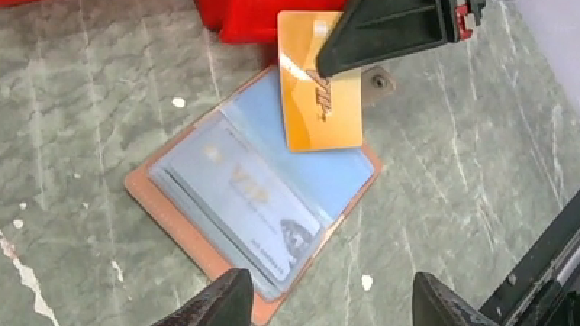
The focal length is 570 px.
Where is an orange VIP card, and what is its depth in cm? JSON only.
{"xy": [324, 115], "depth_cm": 36.2}
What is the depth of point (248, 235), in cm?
30.4
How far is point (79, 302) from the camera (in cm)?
25.5
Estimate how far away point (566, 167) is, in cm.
60.1
